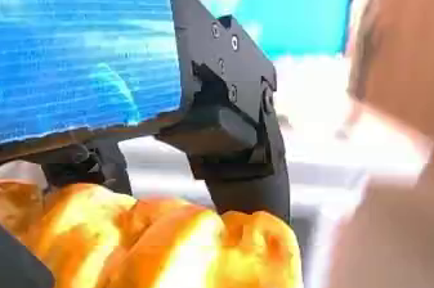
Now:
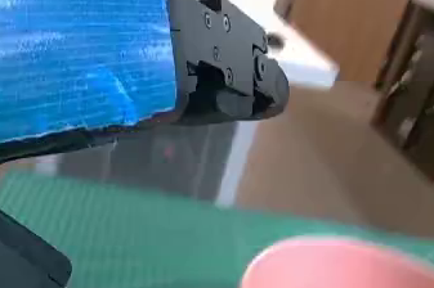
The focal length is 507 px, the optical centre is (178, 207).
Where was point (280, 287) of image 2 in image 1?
out of view
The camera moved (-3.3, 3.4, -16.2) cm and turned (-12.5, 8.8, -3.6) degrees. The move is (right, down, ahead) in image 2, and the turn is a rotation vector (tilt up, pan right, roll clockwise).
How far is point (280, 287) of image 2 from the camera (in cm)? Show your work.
In image 1: out of view, so can't triangulate
Depth ≈ 37.0 cm
